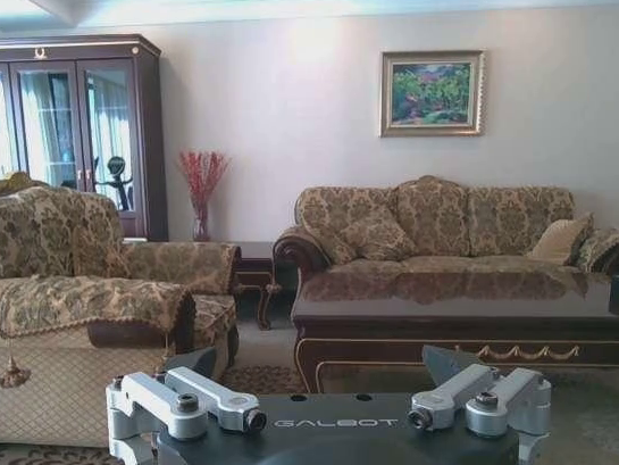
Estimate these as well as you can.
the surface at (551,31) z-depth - 347 cm
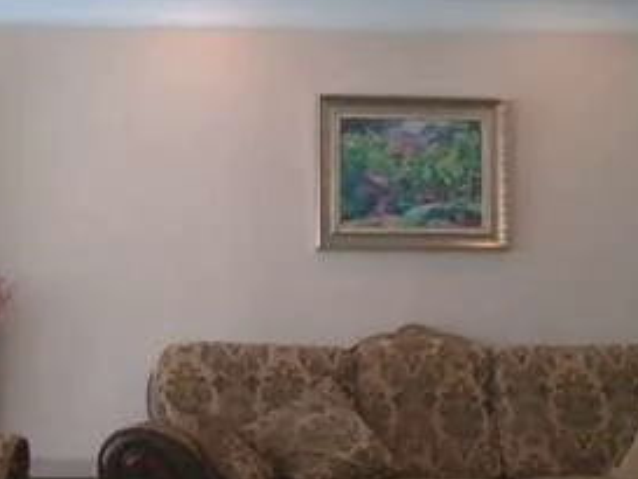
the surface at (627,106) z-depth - 401 cm
